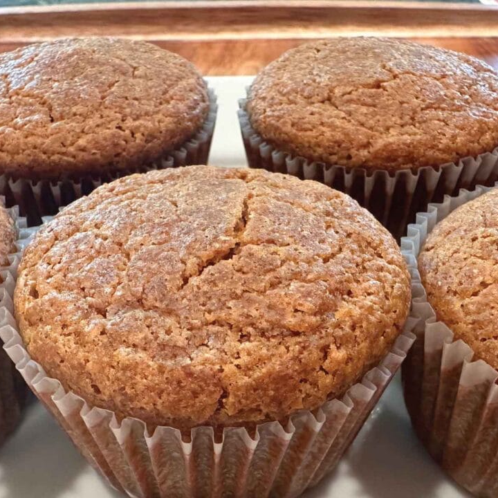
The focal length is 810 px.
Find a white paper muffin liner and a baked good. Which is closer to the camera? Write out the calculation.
White paper muffin liner: pixel (385, 183), depth ≈ 18.8 cm
Baked good: pixel (210, 295), depth ≈ 13.8 cm
Compare the depths: 13.8 < 18.8
Closer: baked good
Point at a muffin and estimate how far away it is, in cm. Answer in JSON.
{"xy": [383, 122], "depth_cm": 18.6}
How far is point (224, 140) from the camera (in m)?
0.238
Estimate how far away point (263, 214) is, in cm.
15.0
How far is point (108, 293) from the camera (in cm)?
14.0
